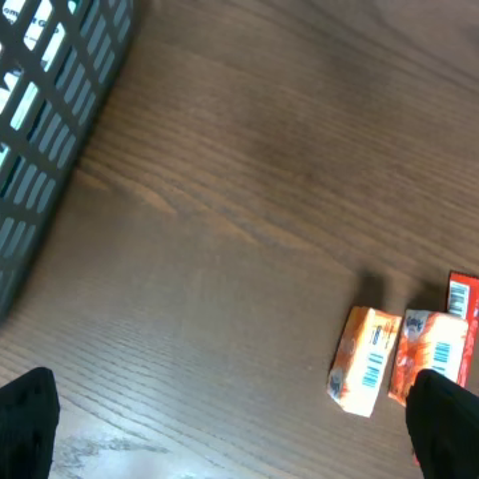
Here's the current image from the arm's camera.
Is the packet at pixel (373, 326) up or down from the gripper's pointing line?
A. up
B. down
B. down

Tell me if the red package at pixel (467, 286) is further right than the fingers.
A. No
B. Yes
B. Yes

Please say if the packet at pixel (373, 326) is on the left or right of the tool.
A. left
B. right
B. right

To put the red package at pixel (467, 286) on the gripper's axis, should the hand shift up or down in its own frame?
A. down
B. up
A. down

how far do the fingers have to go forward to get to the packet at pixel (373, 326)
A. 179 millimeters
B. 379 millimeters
A. 179 millimeters

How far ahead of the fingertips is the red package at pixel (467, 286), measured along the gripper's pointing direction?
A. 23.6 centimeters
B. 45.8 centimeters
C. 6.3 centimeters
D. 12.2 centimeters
A. 23.6 centimeters

